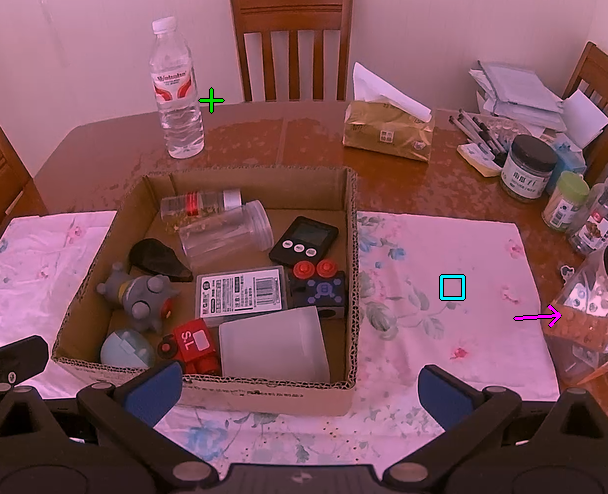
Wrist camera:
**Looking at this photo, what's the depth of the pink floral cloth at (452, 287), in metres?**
The depth is 0.372 meters.

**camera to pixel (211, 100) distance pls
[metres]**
Roughly 1.289 meters.

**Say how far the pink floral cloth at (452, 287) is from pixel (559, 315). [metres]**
0.128 meters

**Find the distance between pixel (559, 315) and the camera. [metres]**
Roughly 0.317 meters from the viewpoint.

